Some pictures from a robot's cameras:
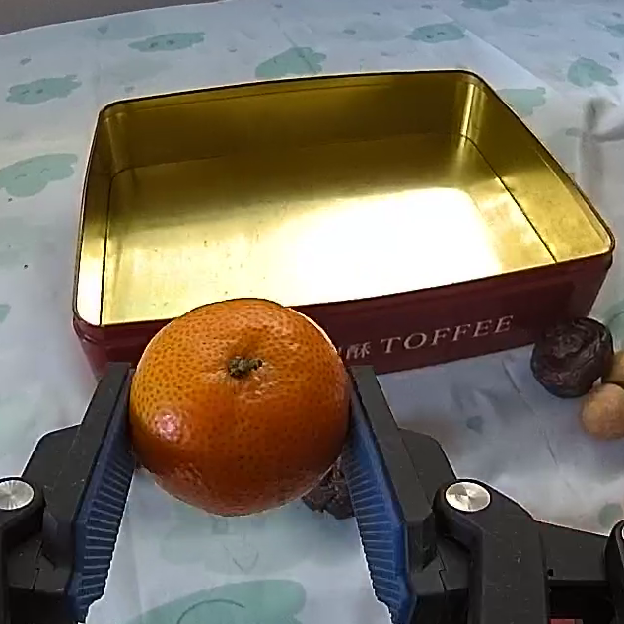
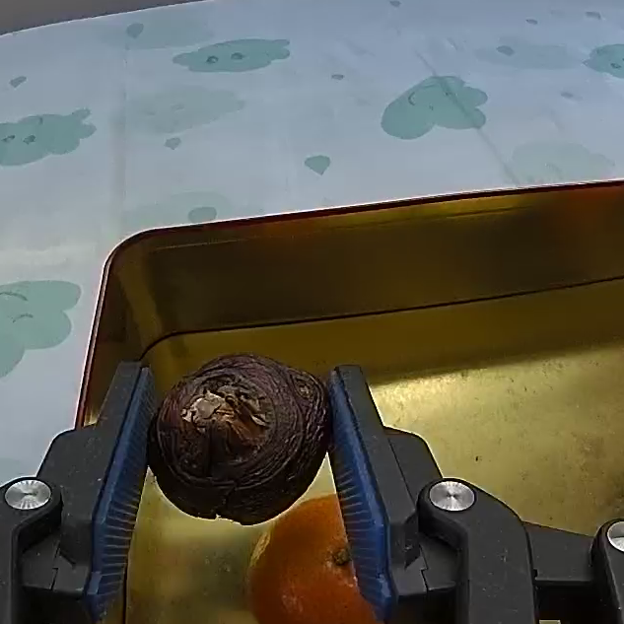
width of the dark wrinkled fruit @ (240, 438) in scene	33 millimeters
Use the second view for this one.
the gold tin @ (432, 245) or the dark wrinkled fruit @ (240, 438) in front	The dark wrinkled fruit
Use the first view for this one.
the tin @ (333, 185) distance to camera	355 millimeters
